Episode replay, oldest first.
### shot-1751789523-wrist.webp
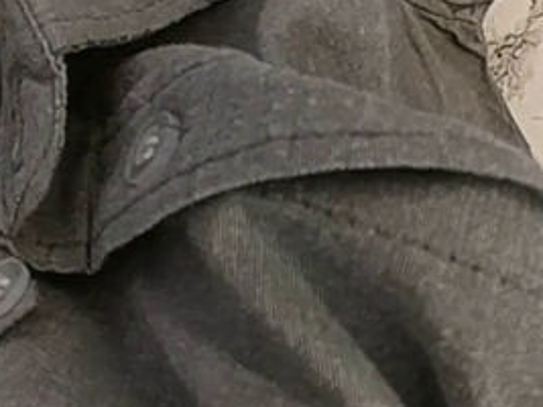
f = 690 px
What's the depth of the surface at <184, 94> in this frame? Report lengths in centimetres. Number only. 11.8
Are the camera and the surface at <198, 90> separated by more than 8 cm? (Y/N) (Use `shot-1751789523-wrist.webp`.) Y
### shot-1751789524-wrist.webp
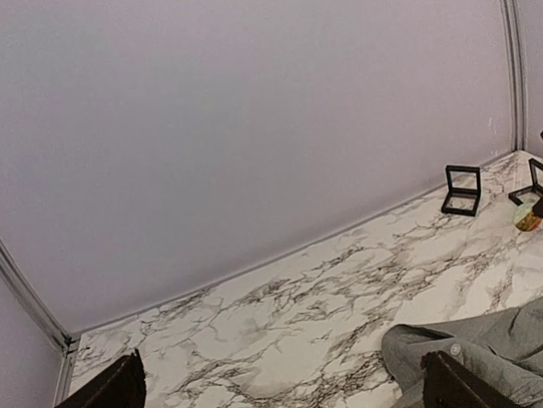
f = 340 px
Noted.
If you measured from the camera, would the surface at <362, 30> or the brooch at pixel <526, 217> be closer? brooch at pixel <526, 217>
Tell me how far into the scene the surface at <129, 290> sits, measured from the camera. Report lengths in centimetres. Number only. 61.0
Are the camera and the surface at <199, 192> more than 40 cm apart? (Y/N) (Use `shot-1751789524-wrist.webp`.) Y
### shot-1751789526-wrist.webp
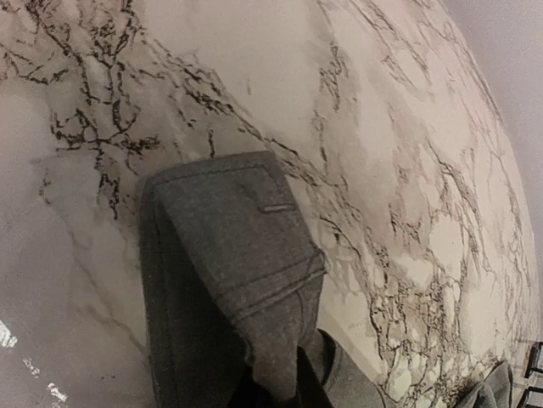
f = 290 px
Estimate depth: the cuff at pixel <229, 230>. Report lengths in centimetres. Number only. 9.6
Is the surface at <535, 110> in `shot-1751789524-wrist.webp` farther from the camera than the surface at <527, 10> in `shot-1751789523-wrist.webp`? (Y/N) Y
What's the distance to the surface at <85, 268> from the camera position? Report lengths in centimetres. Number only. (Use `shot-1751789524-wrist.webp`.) 57.1
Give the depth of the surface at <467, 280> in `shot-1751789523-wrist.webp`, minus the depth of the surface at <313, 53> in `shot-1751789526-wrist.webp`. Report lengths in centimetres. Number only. -4.0
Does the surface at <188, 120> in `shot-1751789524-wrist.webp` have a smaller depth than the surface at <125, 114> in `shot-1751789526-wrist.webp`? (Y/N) N
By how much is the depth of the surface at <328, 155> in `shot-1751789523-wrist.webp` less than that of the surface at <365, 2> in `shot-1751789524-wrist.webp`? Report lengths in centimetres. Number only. 42.3
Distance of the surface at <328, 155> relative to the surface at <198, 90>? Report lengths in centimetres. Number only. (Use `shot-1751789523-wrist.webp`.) 3.3
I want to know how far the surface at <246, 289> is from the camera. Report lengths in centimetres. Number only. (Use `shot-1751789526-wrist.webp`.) 9.4
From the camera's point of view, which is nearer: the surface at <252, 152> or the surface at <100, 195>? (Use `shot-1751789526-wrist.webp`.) surface at <100, 195>
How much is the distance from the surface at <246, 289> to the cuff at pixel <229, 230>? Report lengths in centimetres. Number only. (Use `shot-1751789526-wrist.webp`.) 2.1
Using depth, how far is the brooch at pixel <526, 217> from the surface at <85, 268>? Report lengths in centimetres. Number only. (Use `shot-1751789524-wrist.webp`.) 73.9
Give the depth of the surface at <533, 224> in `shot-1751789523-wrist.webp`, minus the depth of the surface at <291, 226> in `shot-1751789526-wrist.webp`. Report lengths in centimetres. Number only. -2.3
